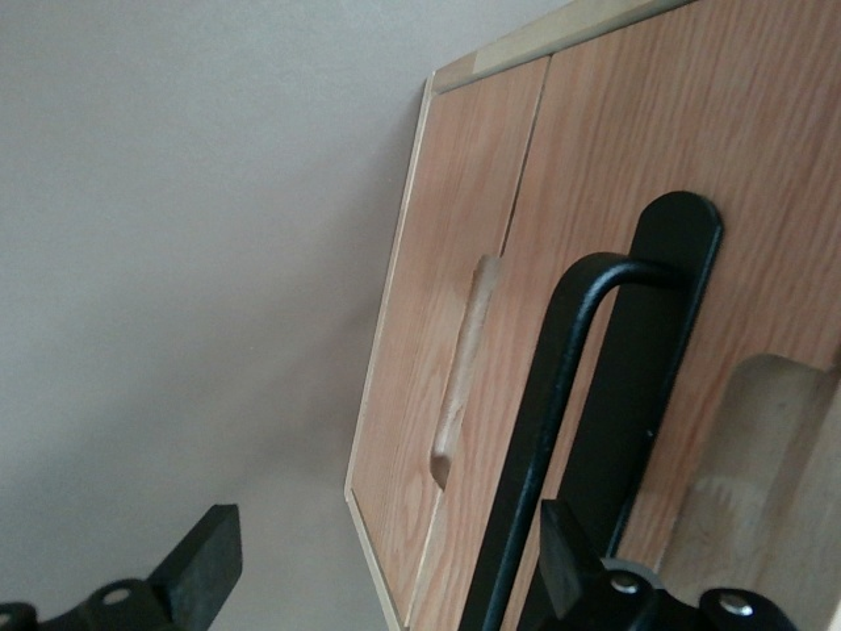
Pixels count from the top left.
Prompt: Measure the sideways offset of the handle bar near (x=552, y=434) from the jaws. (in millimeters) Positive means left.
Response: -44

